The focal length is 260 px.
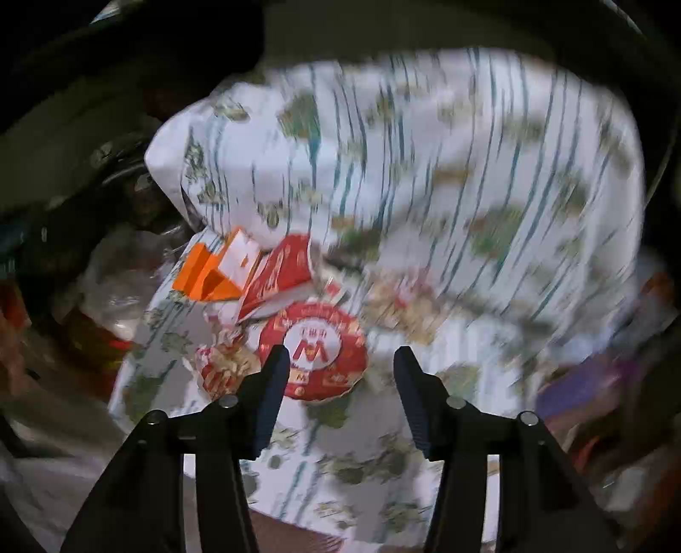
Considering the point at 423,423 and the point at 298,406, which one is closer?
the point at 423,423

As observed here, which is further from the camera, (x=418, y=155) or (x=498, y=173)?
(x=418, y=155)

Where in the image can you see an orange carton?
[209,272]

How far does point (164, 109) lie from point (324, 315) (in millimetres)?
710

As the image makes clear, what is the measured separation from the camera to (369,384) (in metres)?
0.292

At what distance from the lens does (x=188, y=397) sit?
0.870ft

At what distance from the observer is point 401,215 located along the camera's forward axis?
0.256 m

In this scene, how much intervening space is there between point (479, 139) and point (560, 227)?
13.2cm

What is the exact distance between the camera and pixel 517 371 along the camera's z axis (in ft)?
0.960

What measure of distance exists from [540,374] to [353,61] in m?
0.694

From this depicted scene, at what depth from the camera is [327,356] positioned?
207 millimetres

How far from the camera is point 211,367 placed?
23.6 centimetres

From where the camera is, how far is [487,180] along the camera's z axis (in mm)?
201

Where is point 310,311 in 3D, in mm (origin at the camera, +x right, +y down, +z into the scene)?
(-26, 25, 232)

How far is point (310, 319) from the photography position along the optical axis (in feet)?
0.744

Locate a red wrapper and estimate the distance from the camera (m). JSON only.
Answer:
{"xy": [280, 272], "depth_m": 0.292}

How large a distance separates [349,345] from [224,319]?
20.9cm

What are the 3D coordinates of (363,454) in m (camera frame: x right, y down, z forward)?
(0.026, 0.186, 0.240)

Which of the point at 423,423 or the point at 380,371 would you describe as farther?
the point at 380,371

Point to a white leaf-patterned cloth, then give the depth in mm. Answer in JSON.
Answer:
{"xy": [447, 179], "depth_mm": 211}
